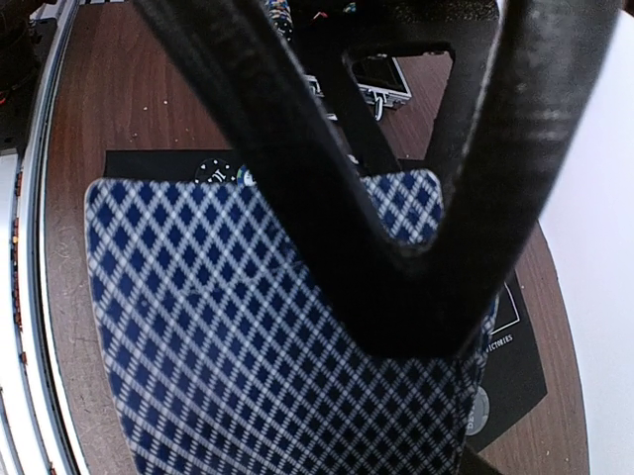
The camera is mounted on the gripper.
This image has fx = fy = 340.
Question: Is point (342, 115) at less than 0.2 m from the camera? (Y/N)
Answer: Y

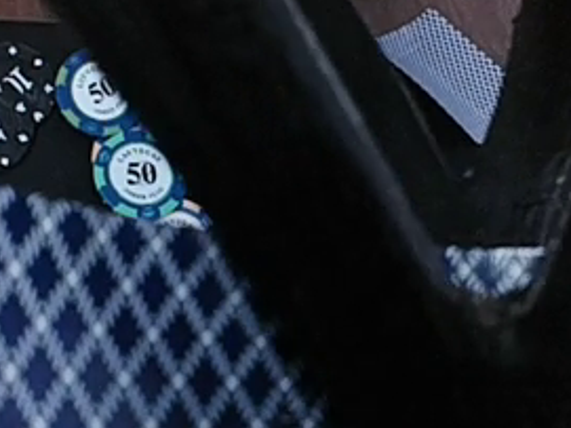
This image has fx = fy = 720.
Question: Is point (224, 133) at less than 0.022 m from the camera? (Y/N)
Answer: N

